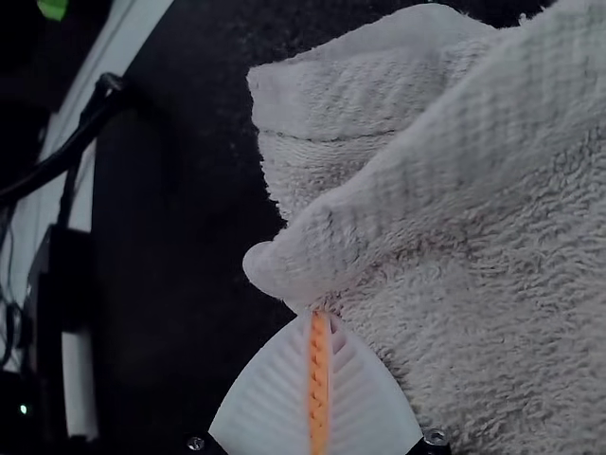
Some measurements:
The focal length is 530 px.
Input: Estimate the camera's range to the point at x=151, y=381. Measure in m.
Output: 0.236 meters
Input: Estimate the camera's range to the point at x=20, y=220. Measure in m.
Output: 0.823 meters
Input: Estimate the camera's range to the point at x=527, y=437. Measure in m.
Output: 0.100 meters
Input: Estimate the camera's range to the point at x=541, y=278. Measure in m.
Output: 0.098 meters
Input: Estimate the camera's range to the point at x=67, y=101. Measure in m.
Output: 0.686 meters
